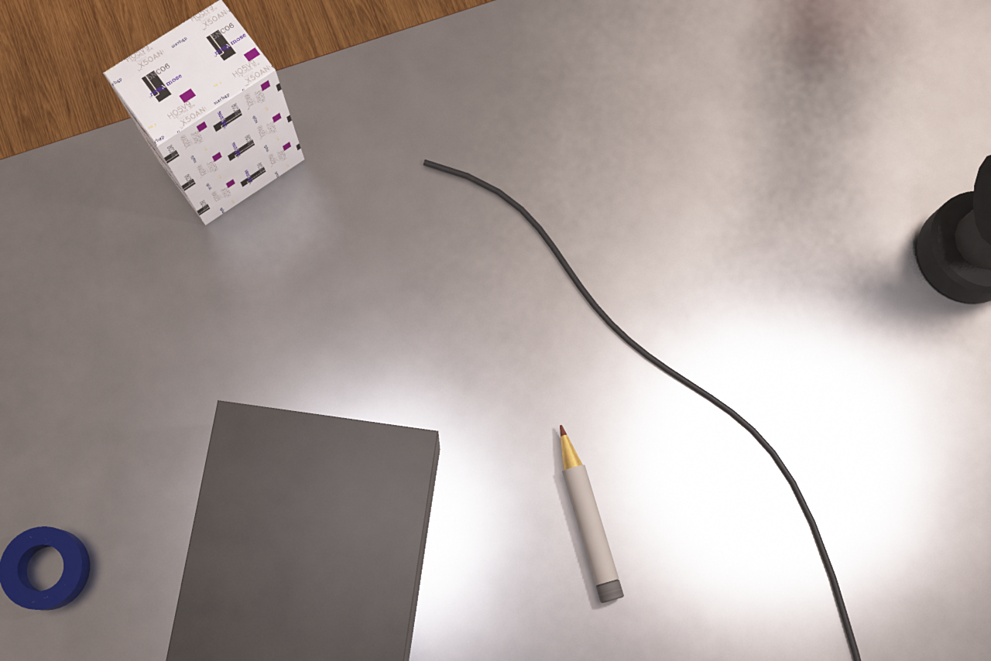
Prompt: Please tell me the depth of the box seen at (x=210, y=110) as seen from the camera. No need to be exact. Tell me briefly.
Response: Close to 0.77 m.

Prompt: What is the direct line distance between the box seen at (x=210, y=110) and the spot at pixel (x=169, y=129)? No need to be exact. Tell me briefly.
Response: About 0.03 m.

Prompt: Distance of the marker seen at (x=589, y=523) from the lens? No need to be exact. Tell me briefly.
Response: Close to 0.85 m.

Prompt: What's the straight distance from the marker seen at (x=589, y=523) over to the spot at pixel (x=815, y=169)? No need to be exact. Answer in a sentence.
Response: The distance is about 0.34 m.

